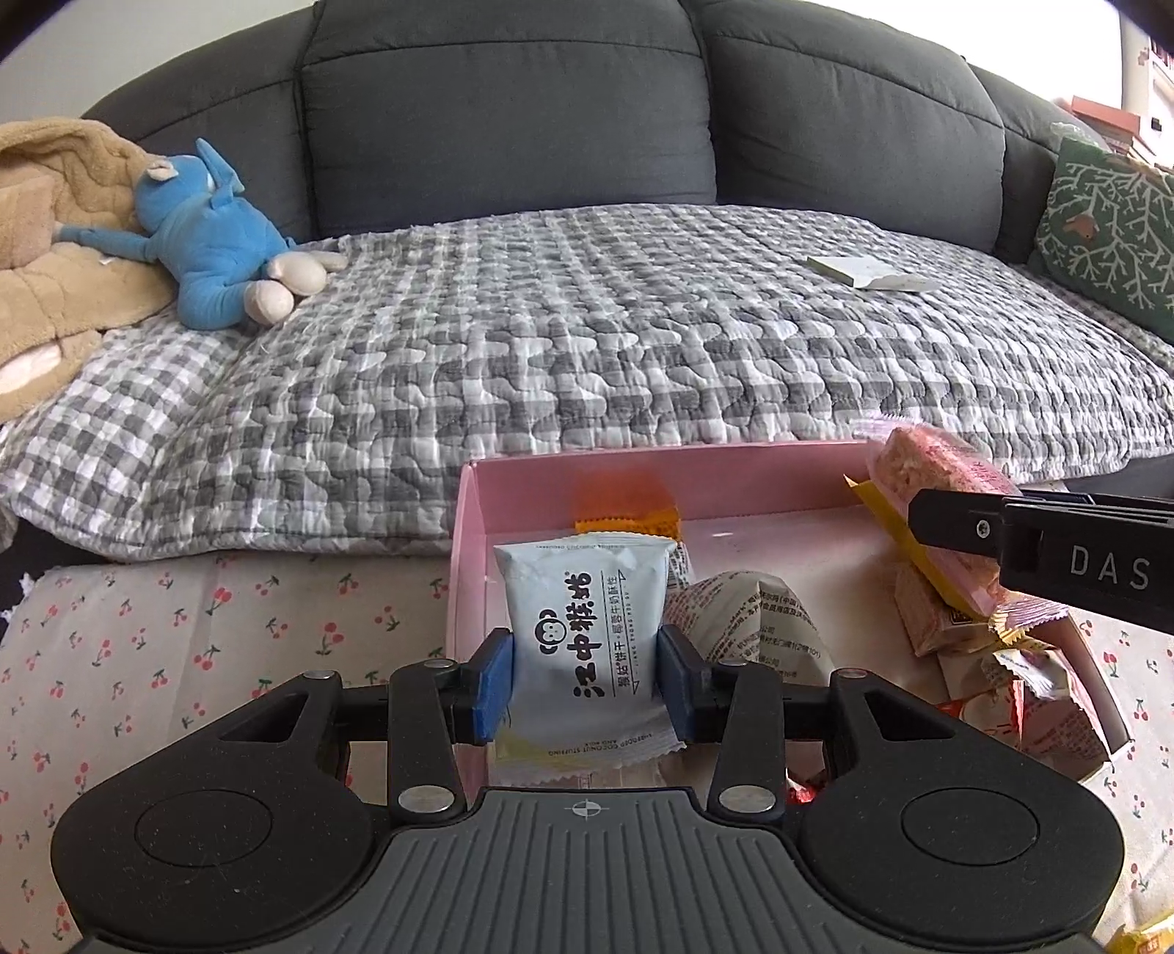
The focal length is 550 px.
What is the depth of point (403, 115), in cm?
53.9
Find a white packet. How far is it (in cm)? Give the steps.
Pixel: (585, 601)
Edges: (581, 534), (587, 773)
Size in the image = sqrt((587 - 581)^2 + (773 - 534)^2) = 239 px
Physical size ≈ 6.7 cm
Depth = focal length * physical size / size in the image = 550 * 6.7 / 239 = 15.4 cm
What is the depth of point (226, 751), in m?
0.061
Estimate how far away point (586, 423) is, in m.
0.278
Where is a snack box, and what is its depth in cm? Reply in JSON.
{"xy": [772, 508], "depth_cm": 27.2}
